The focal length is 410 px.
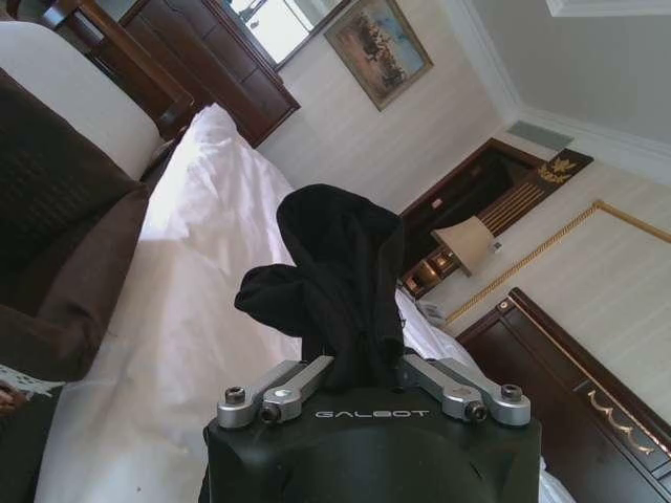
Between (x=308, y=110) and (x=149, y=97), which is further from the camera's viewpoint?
(x=308, y=110)

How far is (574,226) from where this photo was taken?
276.0 cm

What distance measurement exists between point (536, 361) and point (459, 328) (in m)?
0.593

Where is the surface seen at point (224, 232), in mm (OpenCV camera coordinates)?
(-192, -43, 711)

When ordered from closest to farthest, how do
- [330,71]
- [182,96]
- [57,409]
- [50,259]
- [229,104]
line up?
[57,409]
[50,259]
[182,96]
[229,104]
[330,71]

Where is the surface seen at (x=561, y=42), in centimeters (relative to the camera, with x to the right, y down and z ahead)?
(152.7, -145.8, 278.5)

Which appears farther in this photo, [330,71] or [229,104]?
[330,71]

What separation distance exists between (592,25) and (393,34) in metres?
1.480

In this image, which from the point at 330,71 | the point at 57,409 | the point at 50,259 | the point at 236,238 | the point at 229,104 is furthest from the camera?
the point at 330,71

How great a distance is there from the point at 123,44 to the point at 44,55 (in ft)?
1.188

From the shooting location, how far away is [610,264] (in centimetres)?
243.4

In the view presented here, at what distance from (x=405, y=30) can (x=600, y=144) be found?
1763 mm

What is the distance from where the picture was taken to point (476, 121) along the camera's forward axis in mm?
3913

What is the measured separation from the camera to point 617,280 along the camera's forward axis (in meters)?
2.352

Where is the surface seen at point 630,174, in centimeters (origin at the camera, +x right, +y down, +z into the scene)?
(196.3, -55.1, 273.7)

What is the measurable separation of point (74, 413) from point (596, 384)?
7.692ft

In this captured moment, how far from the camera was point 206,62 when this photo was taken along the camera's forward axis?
9.070 ft

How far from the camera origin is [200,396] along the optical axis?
1.219 ft

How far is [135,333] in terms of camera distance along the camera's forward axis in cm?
38.7

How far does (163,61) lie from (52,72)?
6.133 ft

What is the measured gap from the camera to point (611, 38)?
2399 mm

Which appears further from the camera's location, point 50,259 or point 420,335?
point 420,335

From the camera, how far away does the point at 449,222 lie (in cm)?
405.0
